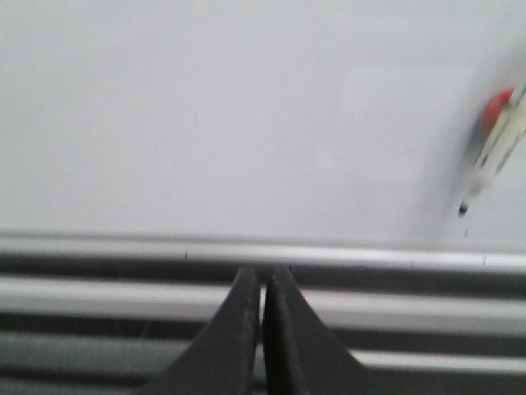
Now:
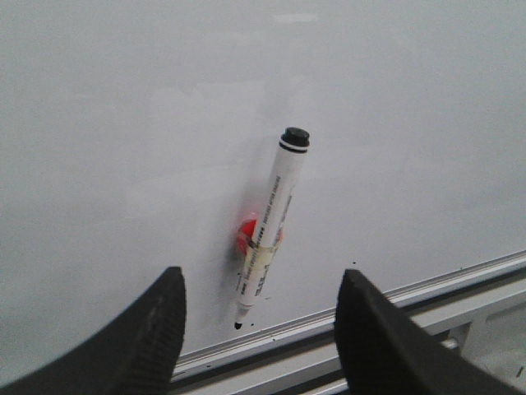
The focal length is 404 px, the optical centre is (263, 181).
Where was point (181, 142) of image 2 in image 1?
out of view
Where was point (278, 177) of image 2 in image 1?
out of view
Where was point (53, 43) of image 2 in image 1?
out of view
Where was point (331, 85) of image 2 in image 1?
out of view
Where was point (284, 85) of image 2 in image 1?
out of view
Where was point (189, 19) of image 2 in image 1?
out of view
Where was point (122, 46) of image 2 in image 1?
out of view
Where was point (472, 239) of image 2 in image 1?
out of view
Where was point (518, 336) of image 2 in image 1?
out of view
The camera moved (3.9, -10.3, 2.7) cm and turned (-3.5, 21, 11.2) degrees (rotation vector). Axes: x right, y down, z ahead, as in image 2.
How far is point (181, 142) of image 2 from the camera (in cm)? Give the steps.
Match in image 1: out of view, so can't triangulate
Depth by eye: about 20.3 cm
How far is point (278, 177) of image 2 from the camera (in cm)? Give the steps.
Match in image 1: out of view, so can't triangulate
Depth by eye: about 20.5 cm
